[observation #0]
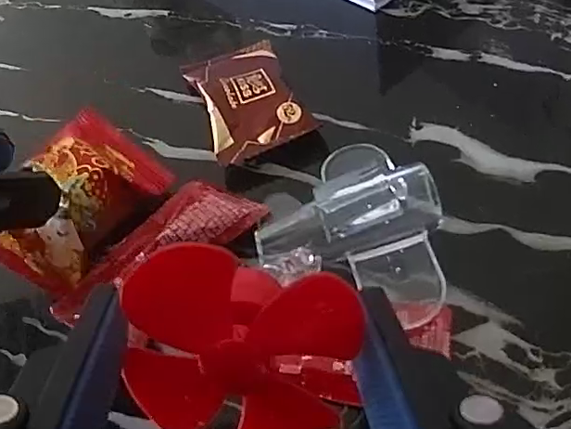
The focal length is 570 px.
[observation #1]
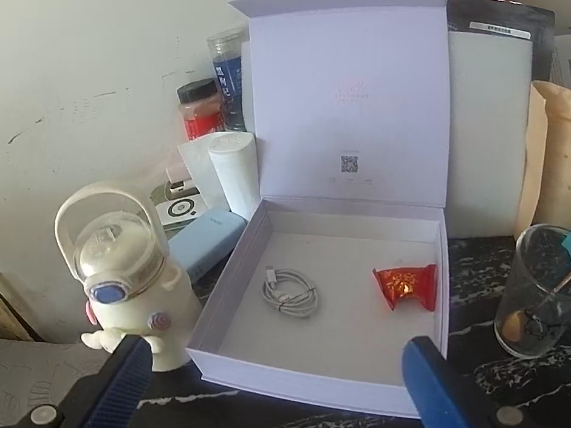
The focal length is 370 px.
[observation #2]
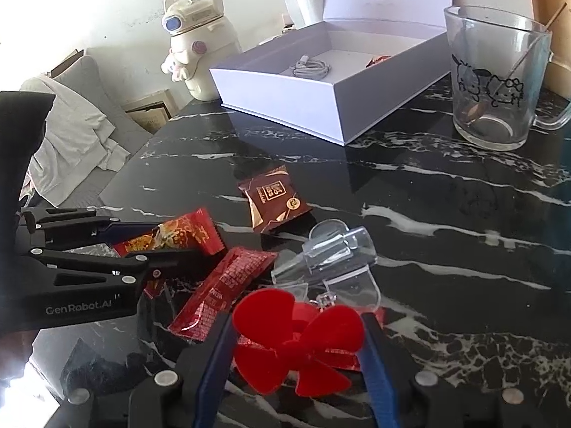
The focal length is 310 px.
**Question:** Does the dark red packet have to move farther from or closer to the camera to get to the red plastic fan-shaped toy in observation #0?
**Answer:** Closer.

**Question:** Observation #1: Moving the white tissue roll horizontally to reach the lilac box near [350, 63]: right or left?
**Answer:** Right.

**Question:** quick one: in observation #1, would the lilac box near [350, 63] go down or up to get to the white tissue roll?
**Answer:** Down.

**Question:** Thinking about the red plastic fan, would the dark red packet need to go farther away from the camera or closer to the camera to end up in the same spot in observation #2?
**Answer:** Closer.

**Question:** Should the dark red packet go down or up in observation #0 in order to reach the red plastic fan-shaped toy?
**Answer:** Down.

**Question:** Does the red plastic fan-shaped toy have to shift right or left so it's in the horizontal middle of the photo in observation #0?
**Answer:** Right.

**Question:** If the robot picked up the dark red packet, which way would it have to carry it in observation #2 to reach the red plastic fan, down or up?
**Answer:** Down.

